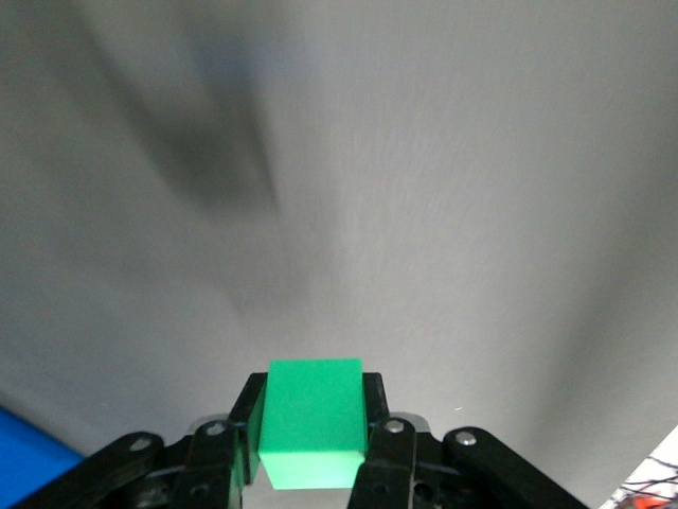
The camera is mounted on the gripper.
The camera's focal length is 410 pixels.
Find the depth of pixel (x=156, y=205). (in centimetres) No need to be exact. Around 19cm
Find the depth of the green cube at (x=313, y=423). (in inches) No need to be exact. Around 5in
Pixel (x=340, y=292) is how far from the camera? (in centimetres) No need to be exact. Around 25cm
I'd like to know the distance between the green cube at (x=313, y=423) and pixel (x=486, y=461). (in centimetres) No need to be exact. Around 6cm
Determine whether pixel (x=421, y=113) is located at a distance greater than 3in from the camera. Yes
